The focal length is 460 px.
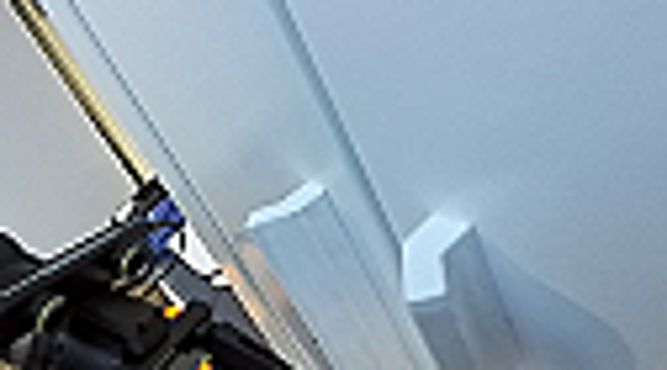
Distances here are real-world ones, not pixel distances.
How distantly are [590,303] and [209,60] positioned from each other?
166mm

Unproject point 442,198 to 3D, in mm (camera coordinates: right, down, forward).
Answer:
(29, 4, 127)

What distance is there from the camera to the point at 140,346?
24.6 centimetres

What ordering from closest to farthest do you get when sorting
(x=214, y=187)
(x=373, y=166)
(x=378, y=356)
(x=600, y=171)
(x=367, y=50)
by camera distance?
(x=600, y=171) → (x=367, y=50) → (x=373, y=166) → (x=378, y=356) → (x=214, y=187)

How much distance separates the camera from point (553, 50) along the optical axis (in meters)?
0.082

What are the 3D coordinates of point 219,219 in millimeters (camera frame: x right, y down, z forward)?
(-98, 29, 390)

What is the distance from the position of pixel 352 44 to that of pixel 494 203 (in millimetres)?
52

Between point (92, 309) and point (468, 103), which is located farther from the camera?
point (92, 309)

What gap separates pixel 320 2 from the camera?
0.118m

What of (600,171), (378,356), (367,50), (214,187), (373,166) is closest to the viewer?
(600,171)

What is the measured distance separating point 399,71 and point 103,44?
0.310 m

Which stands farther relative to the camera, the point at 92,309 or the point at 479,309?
the point at 92,309

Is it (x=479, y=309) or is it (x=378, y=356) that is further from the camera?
(x=378, y=356)

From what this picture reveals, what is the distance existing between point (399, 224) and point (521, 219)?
47 millimetres

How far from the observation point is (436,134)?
0.114 meters

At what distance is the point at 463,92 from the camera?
100 millimetres

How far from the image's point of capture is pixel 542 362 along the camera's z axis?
13.6cm

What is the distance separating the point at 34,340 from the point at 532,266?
0.809ft

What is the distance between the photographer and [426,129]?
115mm

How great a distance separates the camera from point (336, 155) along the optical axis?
15.7 cm

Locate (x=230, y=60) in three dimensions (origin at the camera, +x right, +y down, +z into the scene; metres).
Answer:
(-0.041, -0.050, 0.182)

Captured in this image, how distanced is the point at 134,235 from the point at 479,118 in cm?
23.3

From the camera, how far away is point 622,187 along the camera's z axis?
87 mm
